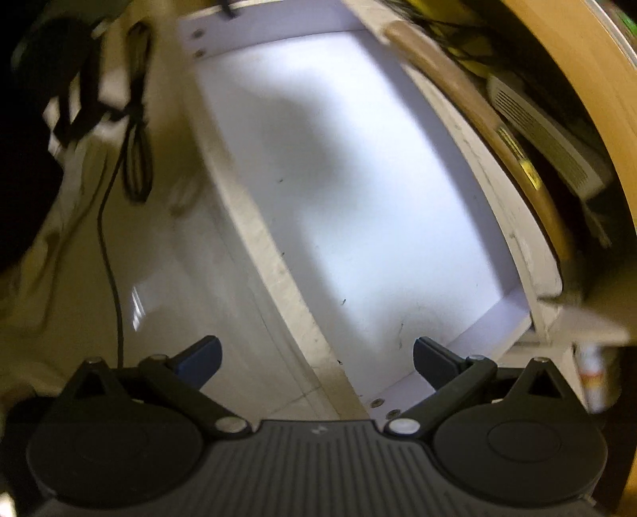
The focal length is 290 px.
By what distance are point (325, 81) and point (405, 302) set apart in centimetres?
22.4

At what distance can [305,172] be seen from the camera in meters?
0.23

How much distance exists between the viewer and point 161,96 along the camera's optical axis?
21.5cm

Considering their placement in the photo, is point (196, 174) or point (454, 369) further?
point (196, 174)

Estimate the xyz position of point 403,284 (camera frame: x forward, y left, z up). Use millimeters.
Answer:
(241, -74, -14)

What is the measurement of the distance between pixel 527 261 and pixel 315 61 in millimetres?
283

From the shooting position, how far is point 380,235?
0.24 meters

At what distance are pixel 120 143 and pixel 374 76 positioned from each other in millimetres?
266

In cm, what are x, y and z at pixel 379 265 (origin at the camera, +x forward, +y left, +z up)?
(23.8, -5.2, 0.1)

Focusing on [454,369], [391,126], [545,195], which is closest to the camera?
[454,369]

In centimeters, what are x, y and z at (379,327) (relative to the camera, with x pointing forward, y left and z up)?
(23.1, -5.1, -4.8)

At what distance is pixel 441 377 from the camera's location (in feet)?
0.33

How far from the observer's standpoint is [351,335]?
0.736 ft

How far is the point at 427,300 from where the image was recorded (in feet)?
0.80

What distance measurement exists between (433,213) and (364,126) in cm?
10.5

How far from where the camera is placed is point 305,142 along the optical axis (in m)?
0.24

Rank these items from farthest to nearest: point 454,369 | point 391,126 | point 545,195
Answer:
point 391,126, point 545,195, point 454,369

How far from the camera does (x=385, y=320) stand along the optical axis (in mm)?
233

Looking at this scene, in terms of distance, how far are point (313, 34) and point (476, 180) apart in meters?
0.25

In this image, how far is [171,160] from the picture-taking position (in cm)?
21.8

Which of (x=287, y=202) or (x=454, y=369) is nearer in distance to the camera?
(x=454, y=369)

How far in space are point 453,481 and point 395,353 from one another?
20.1cm
